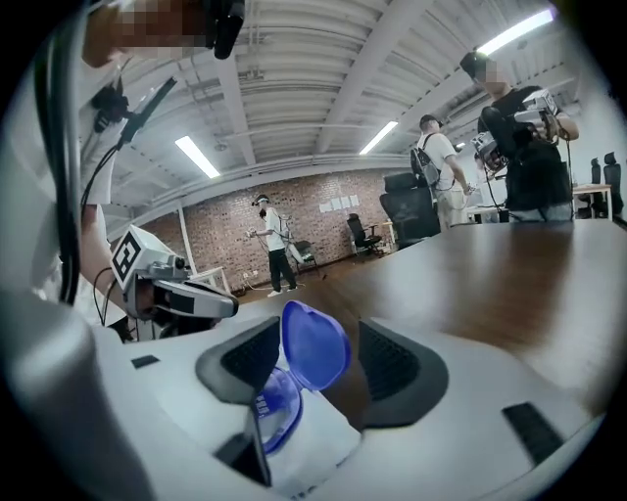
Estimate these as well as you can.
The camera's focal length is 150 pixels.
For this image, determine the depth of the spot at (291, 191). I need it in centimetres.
about 350.0 cm
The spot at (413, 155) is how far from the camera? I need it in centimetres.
about 119.9 cm
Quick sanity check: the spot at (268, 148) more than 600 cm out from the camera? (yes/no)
no
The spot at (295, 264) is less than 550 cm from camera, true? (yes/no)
yes
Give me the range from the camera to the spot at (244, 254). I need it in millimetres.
about 3259 mm
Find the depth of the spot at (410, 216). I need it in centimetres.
about 109.5 cm
